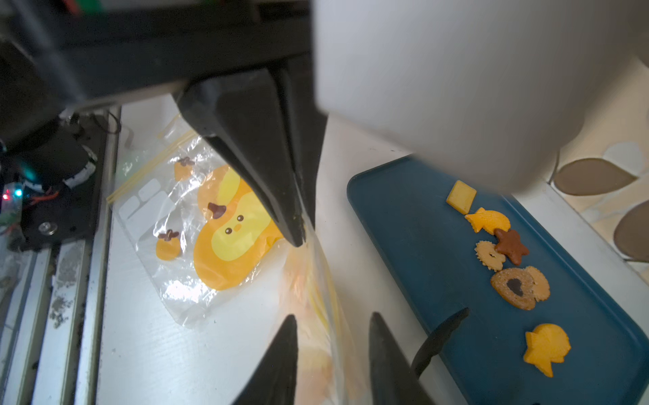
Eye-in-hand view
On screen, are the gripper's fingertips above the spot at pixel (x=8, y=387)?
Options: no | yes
yes
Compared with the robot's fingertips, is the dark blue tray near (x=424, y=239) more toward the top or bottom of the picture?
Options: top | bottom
top
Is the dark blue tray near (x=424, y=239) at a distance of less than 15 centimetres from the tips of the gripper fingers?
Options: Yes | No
No
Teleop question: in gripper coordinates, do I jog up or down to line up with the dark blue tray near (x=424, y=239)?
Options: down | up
down
